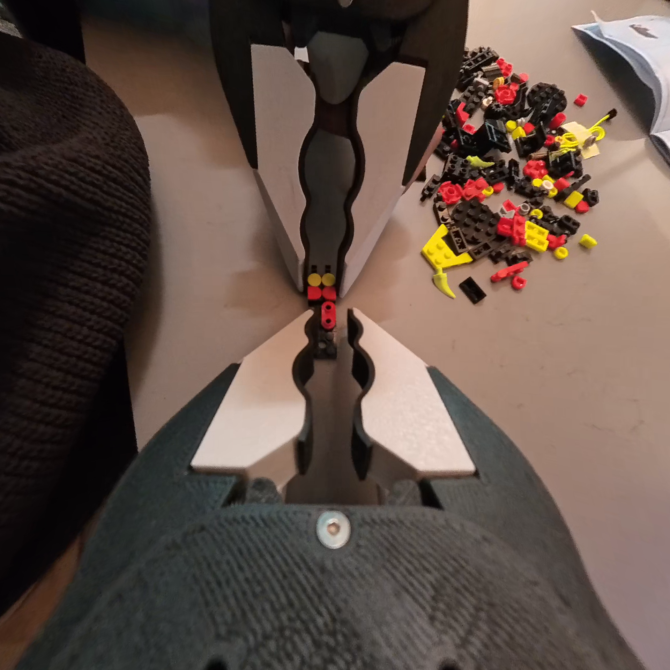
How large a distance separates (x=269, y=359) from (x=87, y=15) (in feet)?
1.018

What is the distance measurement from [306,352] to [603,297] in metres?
0.209

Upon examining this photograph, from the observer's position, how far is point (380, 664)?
37 millimetres

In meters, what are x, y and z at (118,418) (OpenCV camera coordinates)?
(-0.113, 0.043, 0.146)

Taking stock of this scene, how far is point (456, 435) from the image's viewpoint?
0.071 metres

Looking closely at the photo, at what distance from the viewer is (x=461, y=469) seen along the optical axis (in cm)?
6.4

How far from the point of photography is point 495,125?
8.19 inches

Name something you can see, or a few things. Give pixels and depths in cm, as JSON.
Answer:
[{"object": "yellow wedge plate", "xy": [444, 251], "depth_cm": 18.1}, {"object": "small black tile", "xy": [472, 289], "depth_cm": 17.6}, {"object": "dark knitted sleeve", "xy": [65, 217], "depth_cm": 10.9}, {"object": "paper booklet", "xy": [646, 52], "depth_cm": 22.3}]

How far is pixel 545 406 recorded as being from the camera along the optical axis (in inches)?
6.44

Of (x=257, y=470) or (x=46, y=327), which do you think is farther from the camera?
(x=46, y=327)

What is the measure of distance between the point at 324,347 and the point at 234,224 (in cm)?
9.6

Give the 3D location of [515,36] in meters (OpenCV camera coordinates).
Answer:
(0.158, -0.262, 0.247)

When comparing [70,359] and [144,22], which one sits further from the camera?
[144,22]

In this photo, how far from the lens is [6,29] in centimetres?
32.2

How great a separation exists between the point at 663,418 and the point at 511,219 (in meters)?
0.150

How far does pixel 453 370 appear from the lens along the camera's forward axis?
16.4cm

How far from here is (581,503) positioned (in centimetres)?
15.1
